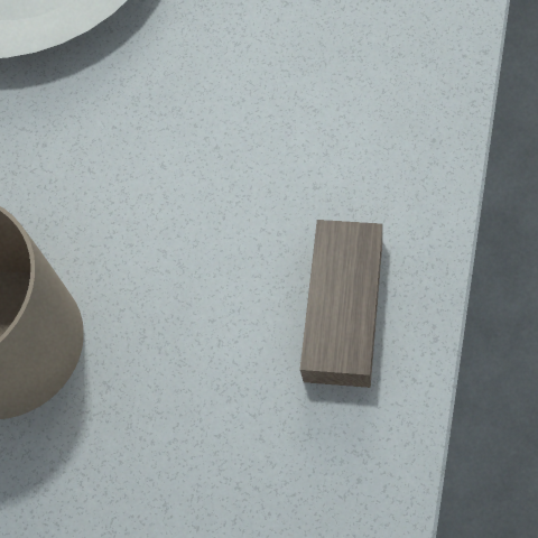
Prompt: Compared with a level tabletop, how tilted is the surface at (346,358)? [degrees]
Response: 0

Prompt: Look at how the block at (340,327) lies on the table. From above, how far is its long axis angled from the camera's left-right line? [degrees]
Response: 83

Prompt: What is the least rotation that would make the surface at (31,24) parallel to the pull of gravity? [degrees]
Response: 68

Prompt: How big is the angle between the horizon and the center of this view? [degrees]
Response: 66

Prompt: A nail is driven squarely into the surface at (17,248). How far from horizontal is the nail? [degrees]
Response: 1

